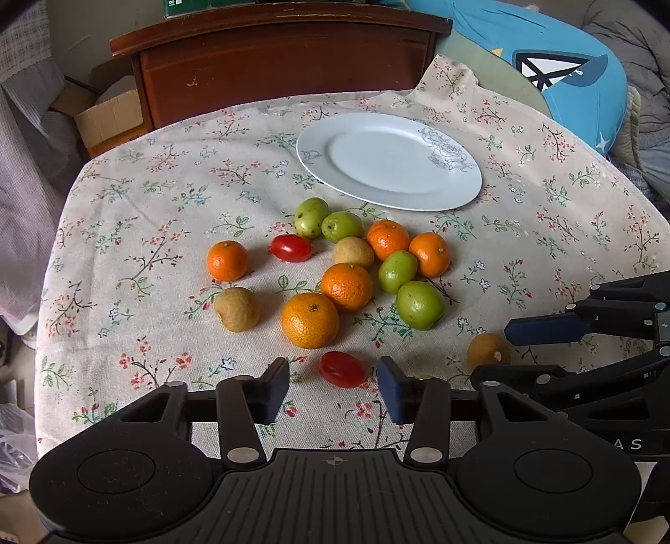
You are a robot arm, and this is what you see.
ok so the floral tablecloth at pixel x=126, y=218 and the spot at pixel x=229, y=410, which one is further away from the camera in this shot The floral tablecloth at pixel x=126, y=218
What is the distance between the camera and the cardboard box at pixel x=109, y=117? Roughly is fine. 36cm
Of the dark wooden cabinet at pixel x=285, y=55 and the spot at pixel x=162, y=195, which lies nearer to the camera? The spot at pixel x=162, y=195
